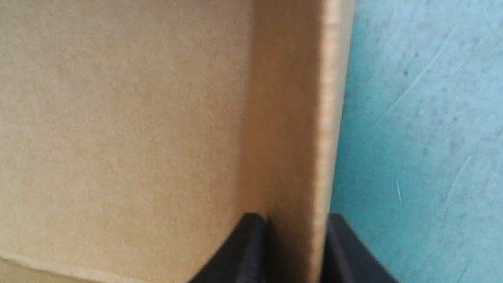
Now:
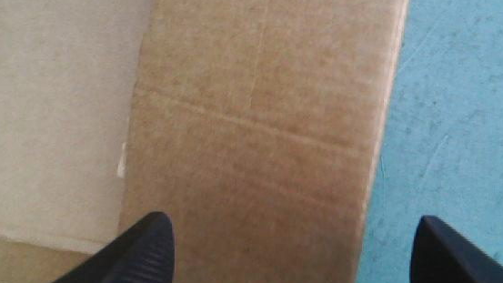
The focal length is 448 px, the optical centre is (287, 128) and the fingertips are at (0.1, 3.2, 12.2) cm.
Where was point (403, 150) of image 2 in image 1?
[420, 173]
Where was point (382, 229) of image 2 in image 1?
[400, 260]
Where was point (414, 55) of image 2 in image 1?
[429, 66]
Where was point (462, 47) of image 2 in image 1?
[486, 55]
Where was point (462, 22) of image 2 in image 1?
[485, 25]
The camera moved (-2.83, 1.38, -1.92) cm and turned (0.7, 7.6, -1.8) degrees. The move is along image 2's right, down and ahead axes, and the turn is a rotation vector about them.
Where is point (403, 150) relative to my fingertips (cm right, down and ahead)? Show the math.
Match in image 1: (420, 173)
Lens distortion: small
Without the rotation = (420, 173) rotated by (-0.7, -7.6, 1.8) degrees = (356, 180)
Shift in x = 356 − 403 = -47 px
Pixels from centre = 356 − 287 = 69 px
Depth = (focal length × move right − pixels from centre × move ahead) / shift = (448 × (-2.83) − 69 × (-1.92)) / (-47) = (-1267.84 − (-132.48)) / (-47) = -1135.36 / (-47) = 24.2 cm
Right of the camera = (x − centre x) × depth / focal length = (403 − 287) × 24.2 / 448 = 6.3 cm
Down from the camera = (y − centre y) × depth / focal length = (150 − 128) × 24.2 / 448 = 1.2 cm
From the fingertips = (right, down, depth) − fingertips = (6.3, 1.2, 24.2) − (0.1, 3.2, 12.2) = (6.2, -2.0, 12.0) cm
Between the fingers? no
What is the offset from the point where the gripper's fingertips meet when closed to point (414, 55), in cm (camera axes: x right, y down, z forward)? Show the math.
Match in image 1: (429, 66)
Lens distortion: small
Without the rotation = (429, 66) rotated by (-0.7, -7.6, 1.8) degrees = (367, 77)
Shift in x = 367 − 414 = -47 px
Pixels from centre = 367 − 287 = 80 px
Depth = (focal length × move right − pixels from centre × move ahead) / shift = (448 × (-2.83) − 80 × (-1.92)) / (-47) = (-1267.84 − (-153.6)) / (-47) = -1114.24 / (-47) = 23.7 cm
Right of the camera = (x − centre x) × depth / focal length = (414 − 287) × 23.7 / 448 = 6.7 cm
Down from the camera = (y − centre y) × depth / focal length = (55 − 128) × 23.7 / 448 = -3.9 cm
From the fingertips = (right, down, depth) − fingertips = (6.7, -3.9, 23.7) − (0.1, 3.2, 12.2) = (6.6, -7.1, 11.5) cm
Between the fingers? no
